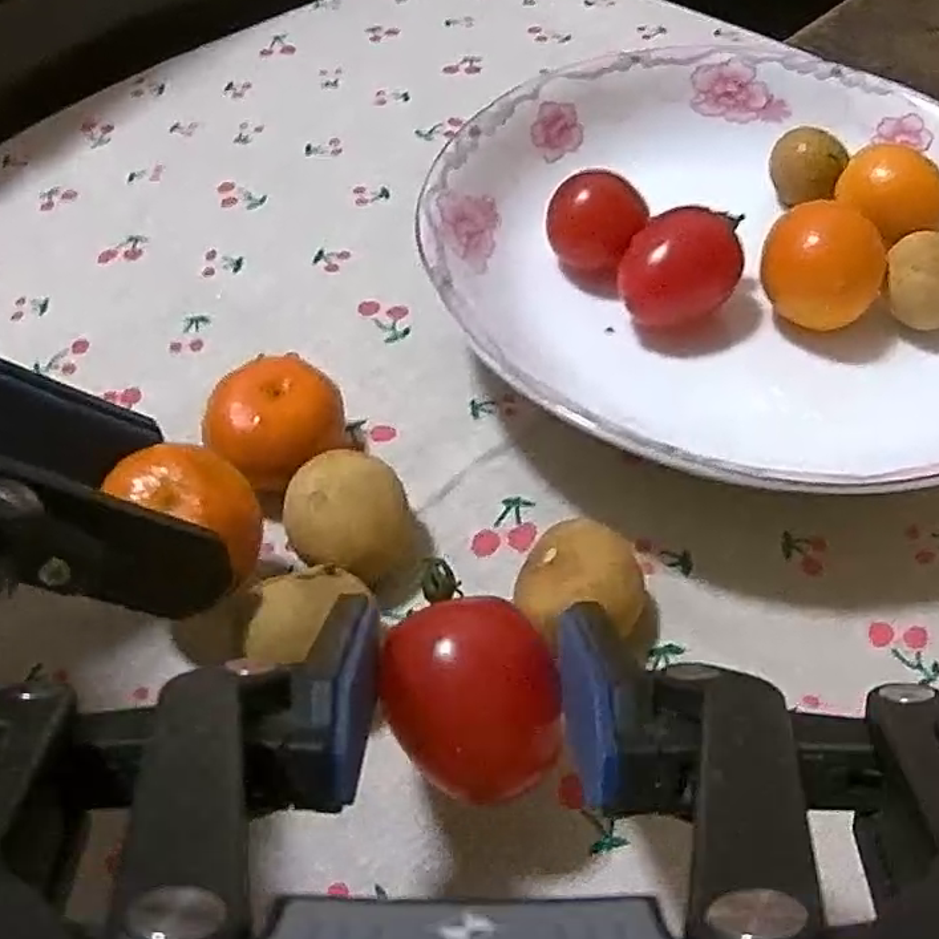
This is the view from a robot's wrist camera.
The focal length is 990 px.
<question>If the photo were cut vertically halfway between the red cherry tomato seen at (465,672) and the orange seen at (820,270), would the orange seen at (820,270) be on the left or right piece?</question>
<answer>Right.</answer>
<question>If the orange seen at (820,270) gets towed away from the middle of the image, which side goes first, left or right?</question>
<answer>Right.</answer>
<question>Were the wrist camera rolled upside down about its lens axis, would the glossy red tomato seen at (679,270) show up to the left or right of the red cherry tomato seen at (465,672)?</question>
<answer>Left.</answer>
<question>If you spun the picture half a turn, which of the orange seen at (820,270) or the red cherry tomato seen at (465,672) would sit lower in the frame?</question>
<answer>The orange.</answer>
